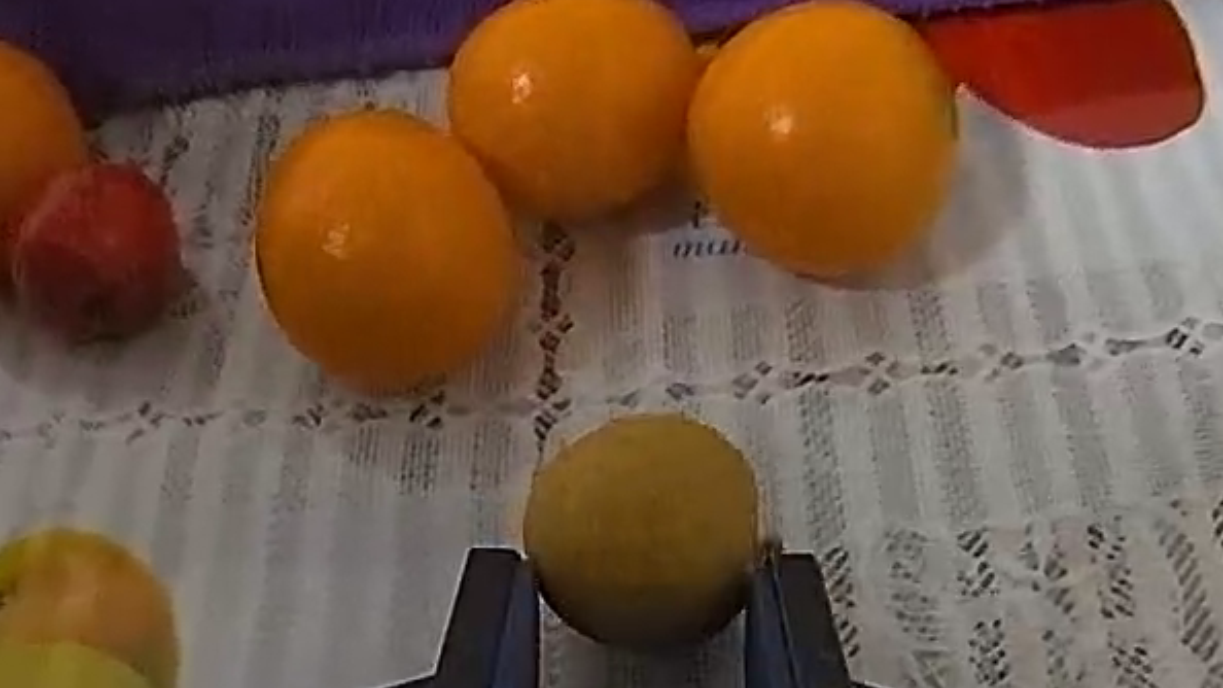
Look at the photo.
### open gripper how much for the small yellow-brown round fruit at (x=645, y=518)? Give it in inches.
~0.9 in.

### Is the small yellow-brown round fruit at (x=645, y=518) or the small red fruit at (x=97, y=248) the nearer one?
The small yellow-brown round fruit.

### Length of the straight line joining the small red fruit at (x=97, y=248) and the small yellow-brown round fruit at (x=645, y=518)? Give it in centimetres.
~8.7 cm.

